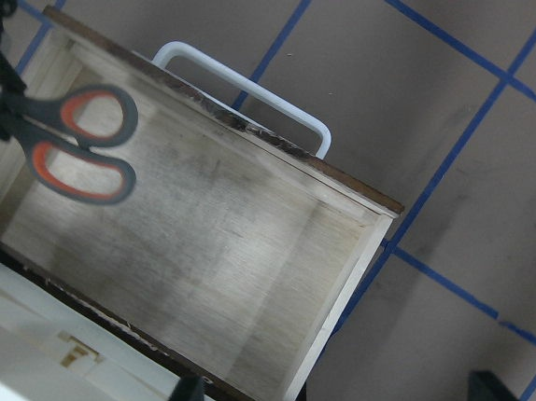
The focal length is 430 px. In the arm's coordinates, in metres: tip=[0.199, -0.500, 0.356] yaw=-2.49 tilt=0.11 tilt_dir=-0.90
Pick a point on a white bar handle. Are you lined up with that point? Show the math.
White bar handle: pixel (171, 50)
Going straight down, the gripper lands at: (315, 286)
Error right in the image ~ -0.119 m
Error up in the image ~ 0.208 m
Image right, in the arm's axes = (cos(yaw), sin(yaw)) = (cos(-2.49), sin(-2.49)) = (-0.795, -0.606)
Image up, in the arm's axes = (-sin(yaw), cos(yaw)) = (0.606, -0.795)
Move = error right * image right + error up * image up = -0.119 * (-0.795, -0.606) + 0.208 * (0.606, -0.795) = (0.221, -0.093) m
New position = tip + move = (0.199, -0.500) + (0.221, -0.093) = (0.420, -0.593) m
Distance to move = sqrt(0.221**2 + (-0.093)**2) = 0.240 m
Lined up (within 0.02 m)? 0.240 >= 0.02, so no
